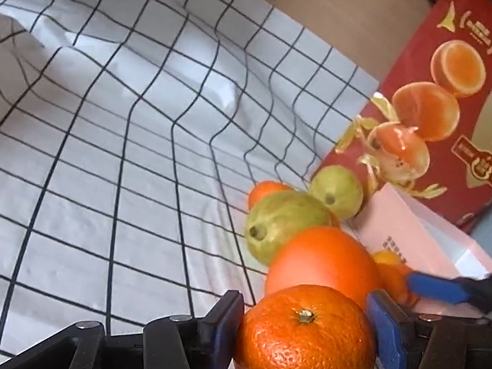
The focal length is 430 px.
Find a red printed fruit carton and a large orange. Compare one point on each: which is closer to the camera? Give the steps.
Red printed fruit carton: pixel (472, 96), depth ≈ 51.4 cm
Large orange: pixel (321, 255), depth ≈ 23.3 cm
Depths: 23.3 < 51.4
Closer: large orange
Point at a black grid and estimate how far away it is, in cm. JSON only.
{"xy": [55, 150], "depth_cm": 25.4}
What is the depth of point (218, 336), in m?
0.104
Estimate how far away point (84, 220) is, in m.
0.221
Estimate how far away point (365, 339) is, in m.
0.122
